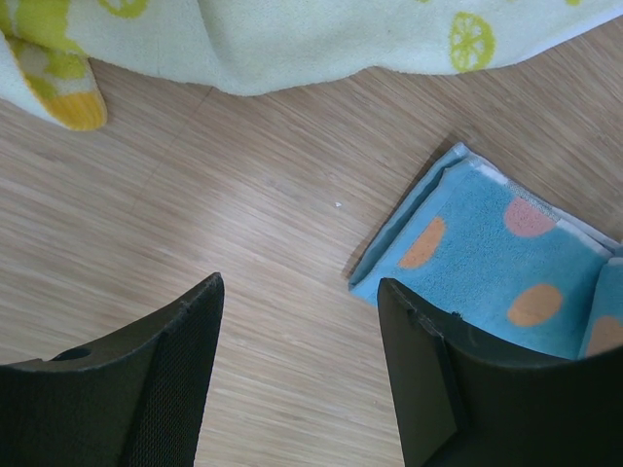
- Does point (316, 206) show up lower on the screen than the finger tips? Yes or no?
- No.
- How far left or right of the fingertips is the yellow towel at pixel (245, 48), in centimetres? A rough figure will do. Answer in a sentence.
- Measured sideways from the fingers, the position of the yellow towel at pixel (245, 48) is 3 cm to the left.
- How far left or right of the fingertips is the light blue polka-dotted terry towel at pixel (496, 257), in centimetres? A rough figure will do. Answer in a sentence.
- Measured sideways from the fingers, the position of the light blue polka-dotted terry towel at pixel (496, 257) is 14 cm to the right.
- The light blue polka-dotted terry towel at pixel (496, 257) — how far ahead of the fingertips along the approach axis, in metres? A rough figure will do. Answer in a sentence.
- The light blue polka-dotted terry towel at pixel (496, 257) lies ahead of the gripper tips, along the gripper axis, by 0.08 m.
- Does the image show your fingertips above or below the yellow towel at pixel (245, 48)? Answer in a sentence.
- In the image, the fingertips are below the yellow towel at pixel (245, 48).
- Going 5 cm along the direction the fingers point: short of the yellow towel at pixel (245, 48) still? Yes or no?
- yes
